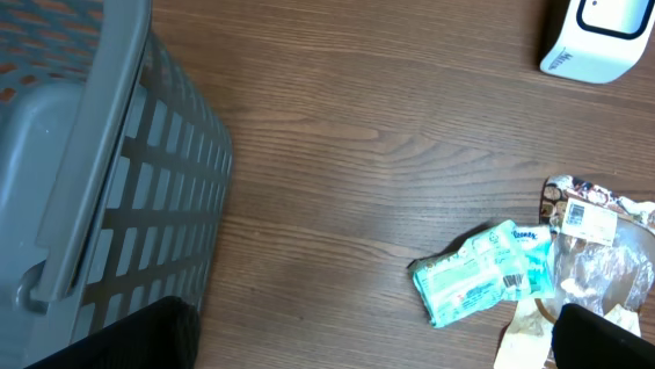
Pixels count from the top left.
- Tell me the along-axis distance from the gripper's tips to the grey basket seen at <106, 174>. Report lengths in inches. Number only.
= 2.6
- How far must I translate sideways so my jaws align with the grey basket seen at <106, 174> in inches? Number only. Use signs: + is right.
= -4.2
